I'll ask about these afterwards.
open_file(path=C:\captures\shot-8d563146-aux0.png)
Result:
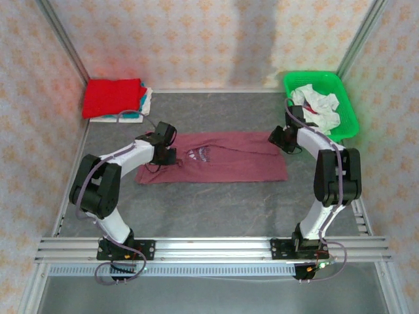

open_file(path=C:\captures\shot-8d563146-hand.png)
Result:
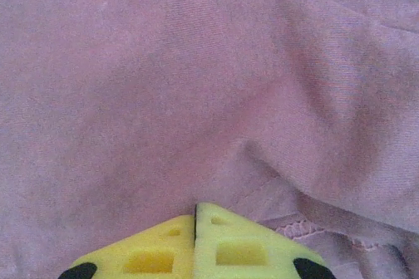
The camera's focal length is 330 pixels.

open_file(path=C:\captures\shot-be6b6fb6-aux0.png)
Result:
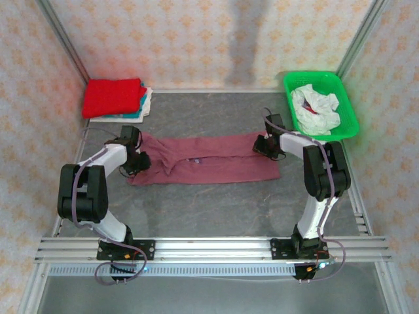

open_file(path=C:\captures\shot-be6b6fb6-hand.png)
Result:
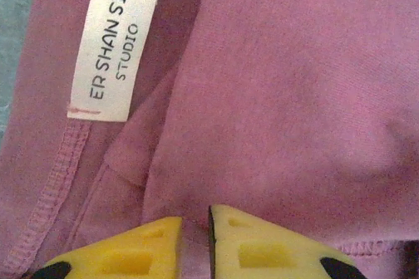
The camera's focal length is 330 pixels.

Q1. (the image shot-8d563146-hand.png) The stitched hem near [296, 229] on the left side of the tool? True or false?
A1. false

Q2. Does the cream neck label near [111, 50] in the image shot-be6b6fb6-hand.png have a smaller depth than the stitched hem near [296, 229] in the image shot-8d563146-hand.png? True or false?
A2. true

